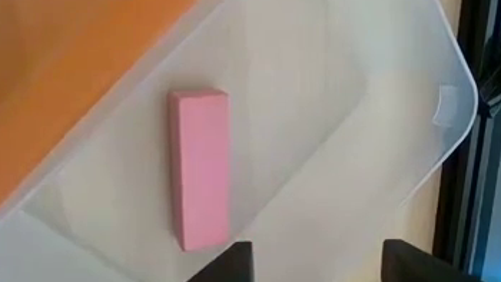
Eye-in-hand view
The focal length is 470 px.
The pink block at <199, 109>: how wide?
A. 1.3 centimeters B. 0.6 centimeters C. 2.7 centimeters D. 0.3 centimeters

C

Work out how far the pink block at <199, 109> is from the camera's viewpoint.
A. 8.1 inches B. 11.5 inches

A

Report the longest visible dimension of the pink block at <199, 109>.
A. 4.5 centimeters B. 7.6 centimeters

B

